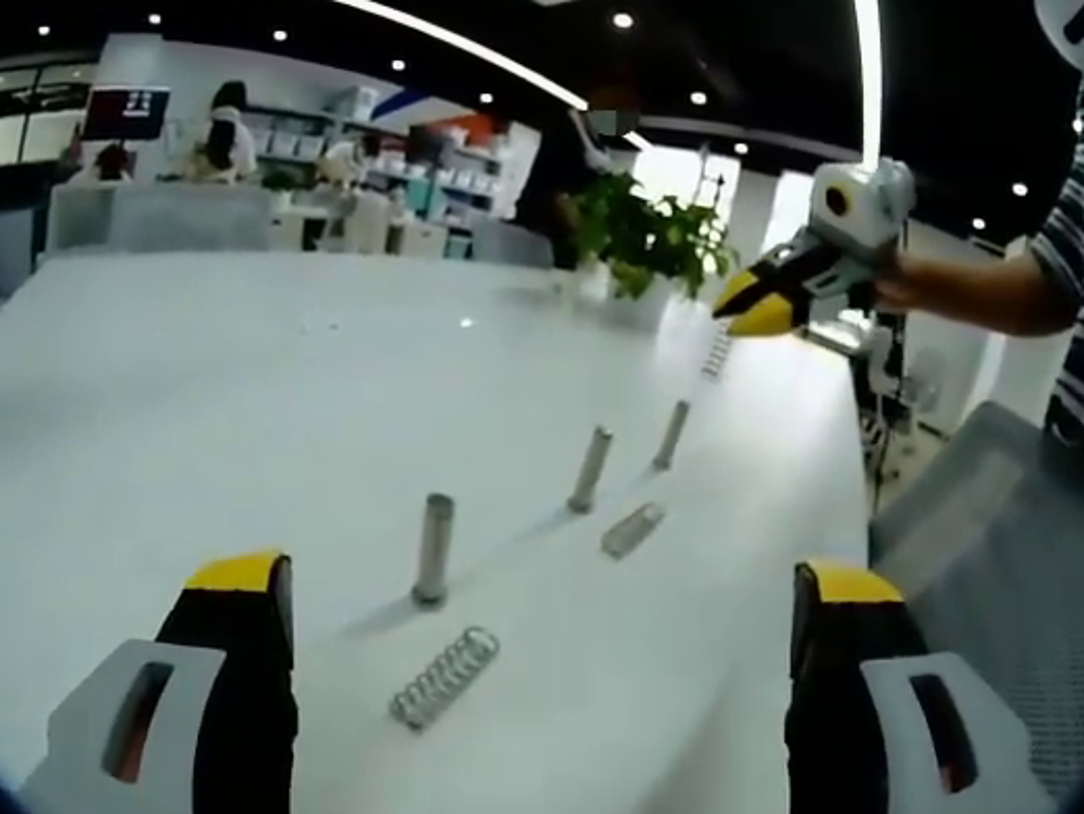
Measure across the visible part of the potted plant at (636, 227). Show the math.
Real span ≈ 32.5 cm
Edges: (601, 180), (688, 297)
Span in pixels = sqrt((688 - 601)^2 + (297 - 180)^2) = 146 px
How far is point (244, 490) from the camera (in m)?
0.198
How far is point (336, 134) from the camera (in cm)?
402.6
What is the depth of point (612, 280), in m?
0.923
